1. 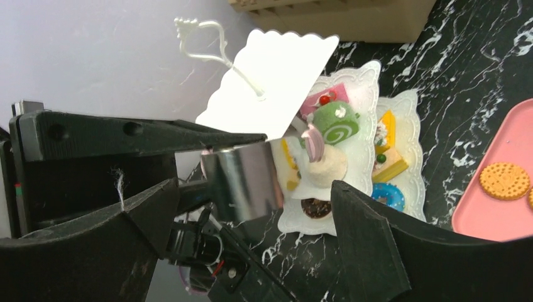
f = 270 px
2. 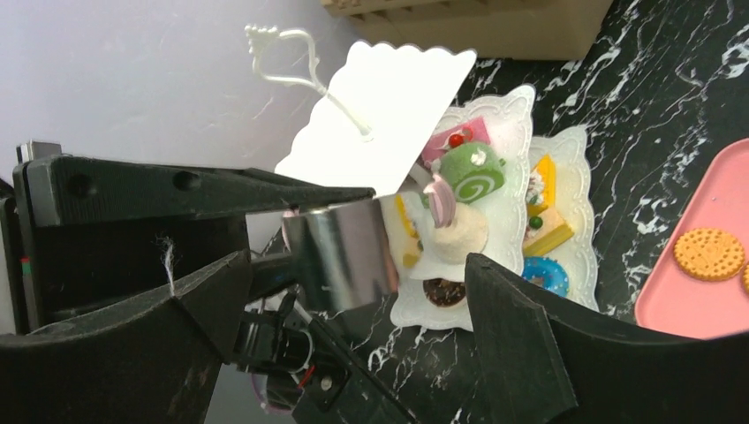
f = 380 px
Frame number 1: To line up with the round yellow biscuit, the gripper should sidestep right.
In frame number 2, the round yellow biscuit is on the right.
